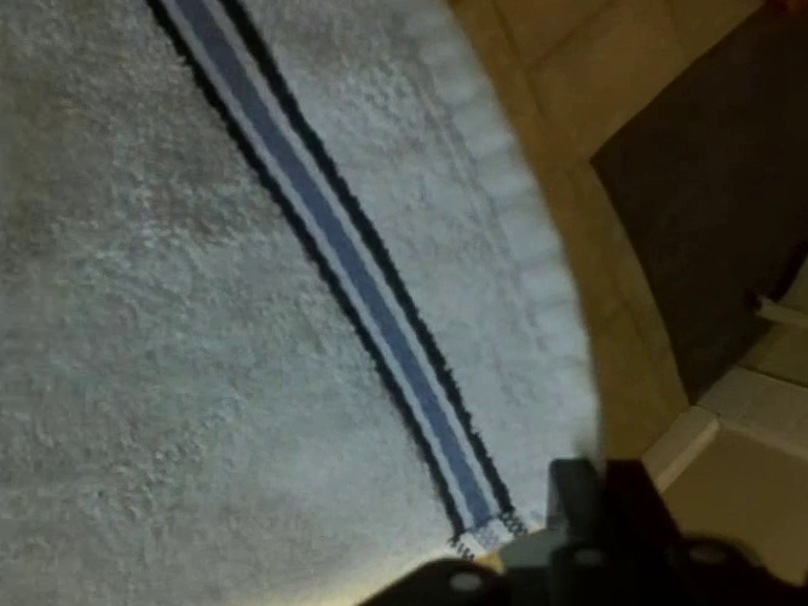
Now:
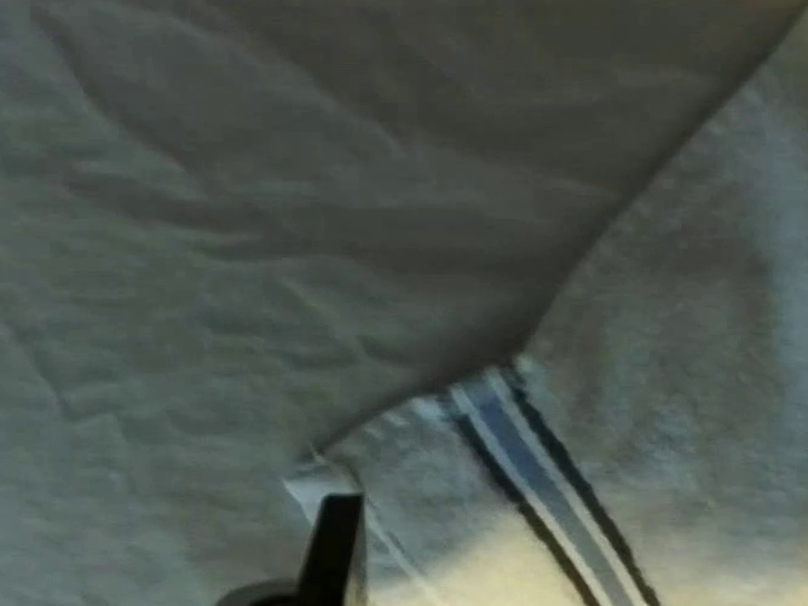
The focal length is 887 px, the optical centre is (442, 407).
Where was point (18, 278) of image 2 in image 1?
out of view
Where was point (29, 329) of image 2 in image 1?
out of view
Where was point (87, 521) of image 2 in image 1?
out of view
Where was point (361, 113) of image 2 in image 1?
out of view
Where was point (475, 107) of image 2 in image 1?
out of view
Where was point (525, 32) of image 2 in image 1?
out of view
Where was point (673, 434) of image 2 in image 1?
out of view
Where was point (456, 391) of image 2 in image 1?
out of view
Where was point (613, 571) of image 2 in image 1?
out of view
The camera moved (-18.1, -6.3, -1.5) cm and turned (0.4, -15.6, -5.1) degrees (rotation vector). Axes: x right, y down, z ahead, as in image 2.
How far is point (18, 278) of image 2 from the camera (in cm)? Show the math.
Same point in image 1: out of view, so can't triangulate
Depth ≈ 16.4 cm
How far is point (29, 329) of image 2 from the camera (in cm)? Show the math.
Same point in image 1: out of view, so can't triangulate
Depth ≈ 16.8 cm
